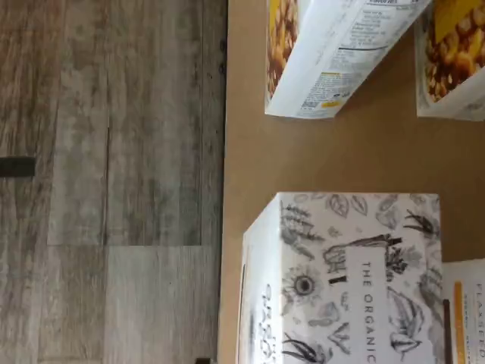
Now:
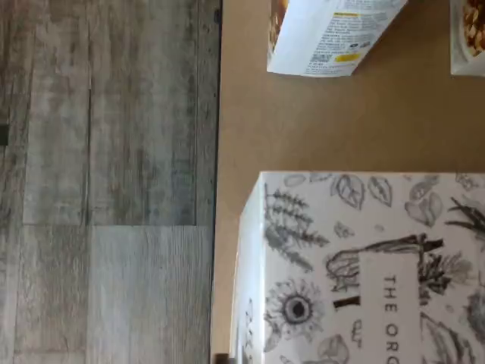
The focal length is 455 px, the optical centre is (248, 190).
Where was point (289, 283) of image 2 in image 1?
[299, 268]
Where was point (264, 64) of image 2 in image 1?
[262, 108]
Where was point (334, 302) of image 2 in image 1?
[329, 280]
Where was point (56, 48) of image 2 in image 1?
[79, 91]
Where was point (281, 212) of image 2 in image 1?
[292, 220]
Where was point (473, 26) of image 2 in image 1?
[433, 78]
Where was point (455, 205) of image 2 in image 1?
[410, 214]
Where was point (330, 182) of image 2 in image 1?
[325, 199]
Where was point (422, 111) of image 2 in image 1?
[393, 147]
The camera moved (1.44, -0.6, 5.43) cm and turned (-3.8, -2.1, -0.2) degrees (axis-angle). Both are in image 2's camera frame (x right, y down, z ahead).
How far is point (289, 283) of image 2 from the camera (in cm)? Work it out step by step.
Match in image 1: (299, 268)
Lens distortion: small
Corrected for the turn = (299, 268) rotated by (3.8, 2.1, 0.2) degrees = (315, 238)
Shift in y = 238 - 283 = -45 px
Pixels from centre = 238 - 190 = 48 px
Depth = (focal length × move down - pixels from centre × move ahead) / shift = (455 × (-0.6) - 48 × 5.43) / (-45) = (-273 - 260.64) / (-45) = -533.64 / (-45) = 11.9 cm
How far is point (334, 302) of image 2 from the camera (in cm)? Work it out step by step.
Match in image 1: (329, 280)
Lens distortion: small
Corrected for the turn = (329, 280) rotated by (3.8, 2.1, 0.2) degrees = (345, 250)
Shift in y = 250 - 302 = -52 px
Pixels from centre = 250 - 190 = 60 px
Depth = (focal length × move down - pixels from centre × move ahead) / shift = (455 × (-0.6) - 60 × 5.43) / (-52) = (-273 - 325.8) / (-52) = -598.8 / (-52) = 11.5 cm
